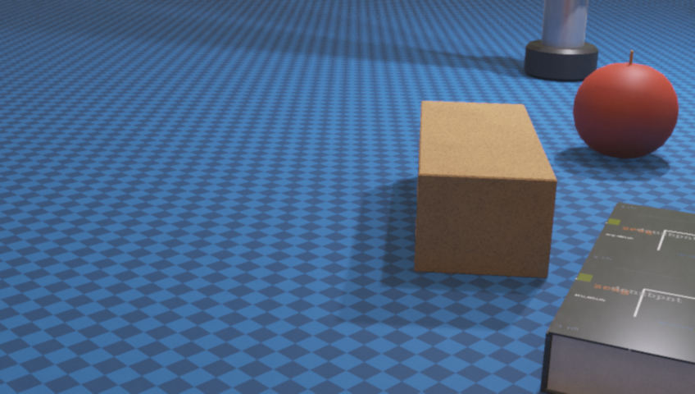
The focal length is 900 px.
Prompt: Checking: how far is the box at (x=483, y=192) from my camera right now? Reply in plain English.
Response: The box at (x=483, y=192) appears at a camera distance of 18.4 inches.

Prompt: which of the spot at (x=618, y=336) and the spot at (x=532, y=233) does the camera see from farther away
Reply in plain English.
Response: In terms of distance to the camera, between the spot at (x=618, y=336) and the spot at (x=532, y=233) the larger belongs to the spot at (x=532, y=233).

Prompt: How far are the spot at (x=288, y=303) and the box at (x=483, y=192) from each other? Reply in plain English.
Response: Measured point to point, the spot at (x=288, y=303) and the box at (x=483, y=192) are 4.6 inches apart.

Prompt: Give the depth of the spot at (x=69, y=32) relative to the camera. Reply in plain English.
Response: The estimated depth of the spot at (x=69, y=32) from the camera is 48.7 inches.

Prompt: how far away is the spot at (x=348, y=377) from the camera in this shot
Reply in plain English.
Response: From the viewpoint of this photo, the spot at (x=348, y=377) is 15.0 inches away.

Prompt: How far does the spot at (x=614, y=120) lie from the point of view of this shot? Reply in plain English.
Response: Measured from the camera, the spot at (x=614, y=120) is 26.2 inches away.

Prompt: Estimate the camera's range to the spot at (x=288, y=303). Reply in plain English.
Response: The z-distance from the camera to the spot at (x=288, y=303) is 17.6 inches.

